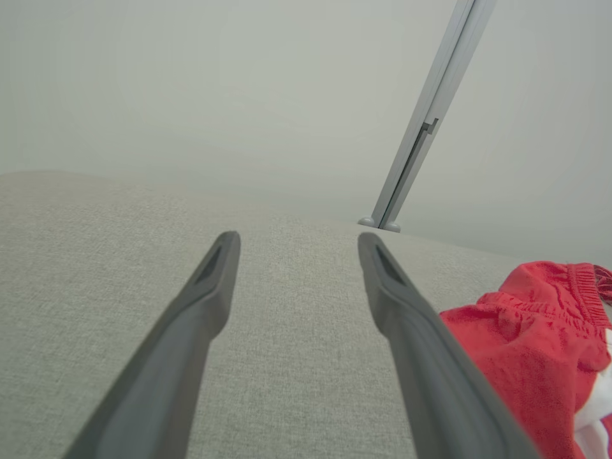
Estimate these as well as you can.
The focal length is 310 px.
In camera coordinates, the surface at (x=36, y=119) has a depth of sixty-six centimetres.
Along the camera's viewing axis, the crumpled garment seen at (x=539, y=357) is eighteen centimetres out.
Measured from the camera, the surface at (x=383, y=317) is eight centimetres away.
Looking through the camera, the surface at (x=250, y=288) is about twenty-nine centimetres away.
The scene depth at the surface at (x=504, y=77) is sixty centimetres.
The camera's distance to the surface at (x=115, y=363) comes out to twenty-one centimetres.
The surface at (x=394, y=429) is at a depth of twenty-one centimetres.
